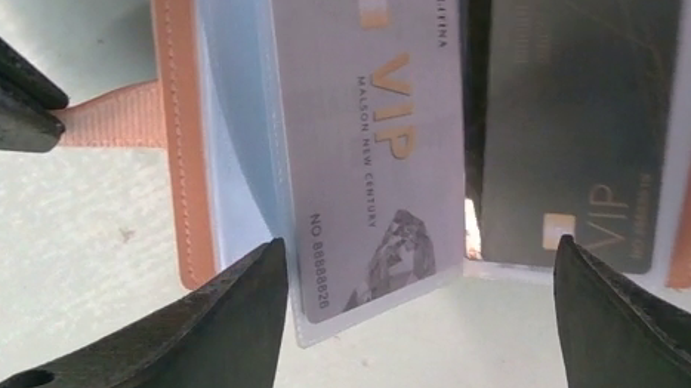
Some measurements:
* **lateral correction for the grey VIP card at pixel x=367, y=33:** left
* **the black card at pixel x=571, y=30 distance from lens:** 17.2 cm
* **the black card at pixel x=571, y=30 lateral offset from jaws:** 4.1 cm to the right
